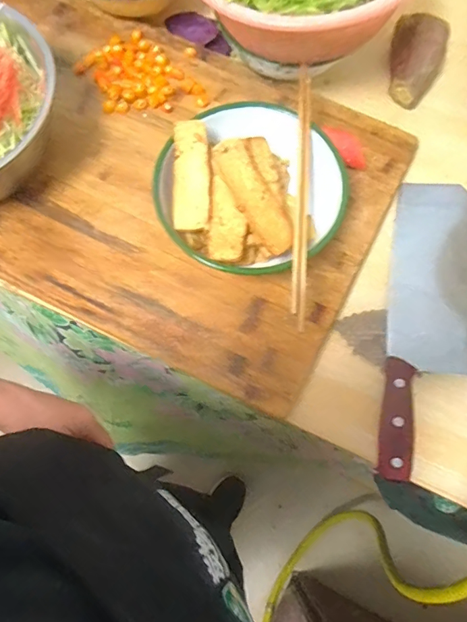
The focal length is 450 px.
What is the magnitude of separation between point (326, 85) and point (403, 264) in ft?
0.827

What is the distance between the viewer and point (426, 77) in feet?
1.876

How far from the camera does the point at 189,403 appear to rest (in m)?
0.712

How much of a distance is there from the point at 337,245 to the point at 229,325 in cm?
14.7

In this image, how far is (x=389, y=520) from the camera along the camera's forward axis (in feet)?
3.725

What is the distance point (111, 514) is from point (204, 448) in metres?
0.621

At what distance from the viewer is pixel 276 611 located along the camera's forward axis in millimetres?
1097

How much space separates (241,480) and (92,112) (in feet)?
3.147

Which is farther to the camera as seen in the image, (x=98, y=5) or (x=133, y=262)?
(x=98, y=5)

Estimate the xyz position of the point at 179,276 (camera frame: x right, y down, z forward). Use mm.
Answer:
(-59, -36, 494)

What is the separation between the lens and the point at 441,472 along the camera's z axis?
1.539 feet

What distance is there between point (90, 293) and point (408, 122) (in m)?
0.441

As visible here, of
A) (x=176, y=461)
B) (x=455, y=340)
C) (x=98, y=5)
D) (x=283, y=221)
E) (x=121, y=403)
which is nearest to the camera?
(x=283, y=221)

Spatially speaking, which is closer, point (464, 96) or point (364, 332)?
point (364, 332)

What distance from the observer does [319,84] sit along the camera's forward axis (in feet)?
1.957

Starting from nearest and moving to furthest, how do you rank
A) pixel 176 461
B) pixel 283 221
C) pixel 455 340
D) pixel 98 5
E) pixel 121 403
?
pixel 283 221, pixel 455 340, pixel 98 5, pixel 121 403, pixel 176 461

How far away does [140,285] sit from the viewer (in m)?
0.485

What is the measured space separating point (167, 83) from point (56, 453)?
17.54 inches

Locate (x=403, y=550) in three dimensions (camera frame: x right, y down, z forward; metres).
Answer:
(0.407, 0.576, 1.080)

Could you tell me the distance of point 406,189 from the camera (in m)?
0.553

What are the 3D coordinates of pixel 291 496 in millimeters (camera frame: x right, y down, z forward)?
(154, 495, 1185)

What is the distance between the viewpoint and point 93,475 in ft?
1.030
